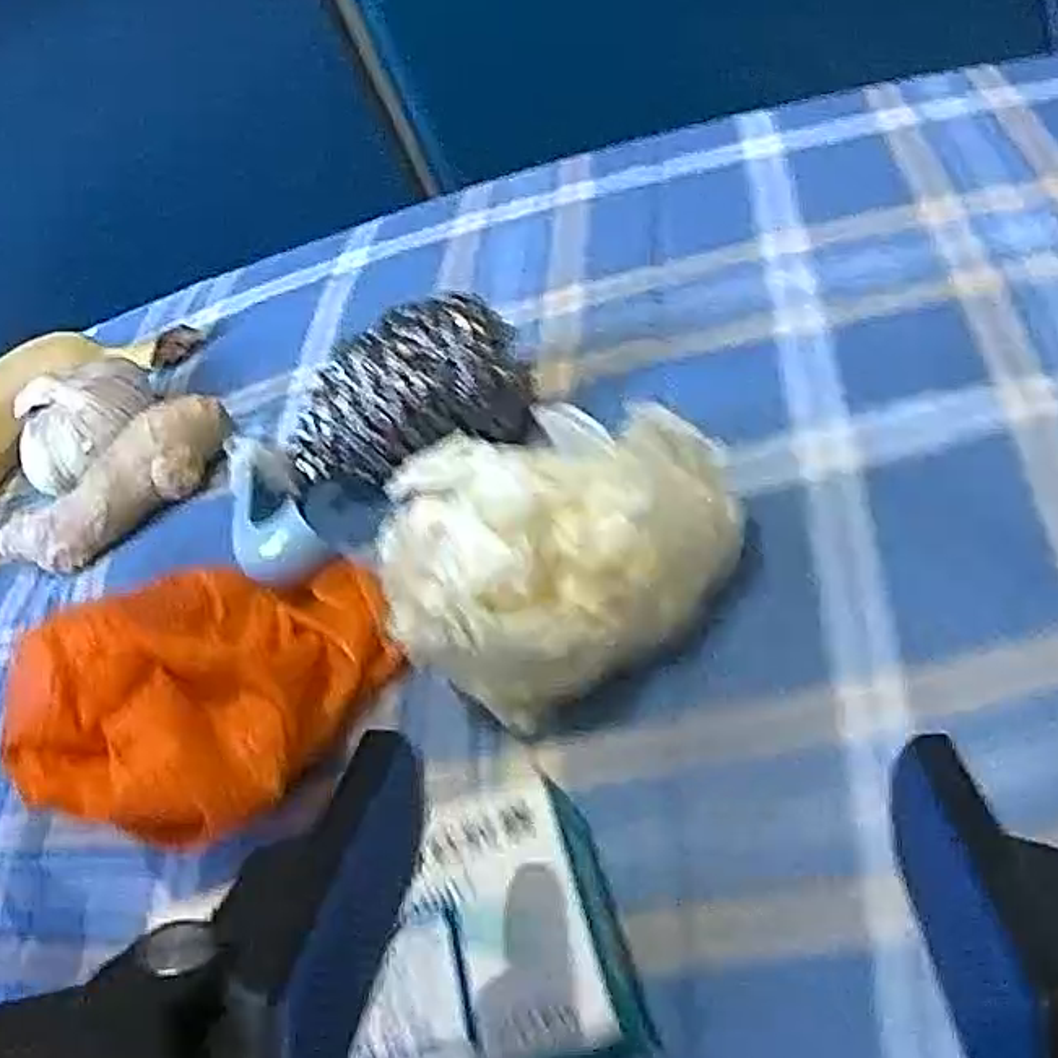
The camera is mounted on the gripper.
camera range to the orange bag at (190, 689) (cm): 17
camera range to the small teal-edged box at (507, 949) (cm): 14
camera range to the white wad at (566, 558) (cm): 17
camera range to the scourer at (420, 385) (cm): 23
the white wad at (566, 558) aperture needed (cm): 5
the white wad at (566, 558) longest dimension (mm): 69
